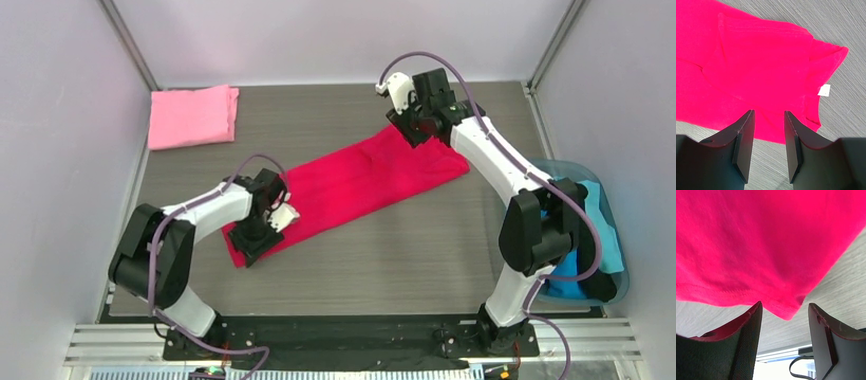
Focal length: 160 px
Input: State the distance between the gripper fingertips and the red t-shirt @ (762, 241).
Output: about 70 mm
